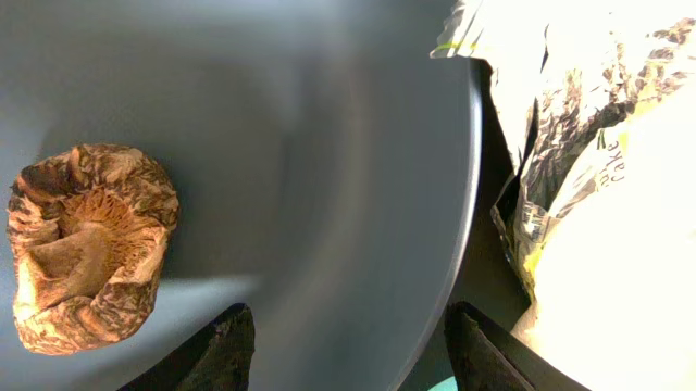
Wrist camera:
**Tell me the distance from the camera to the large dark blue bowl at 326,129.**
10.7 cm

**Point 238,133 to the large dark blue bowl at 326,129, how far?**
2.9 cm

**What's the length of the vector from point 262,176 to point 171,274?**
4.8 cm

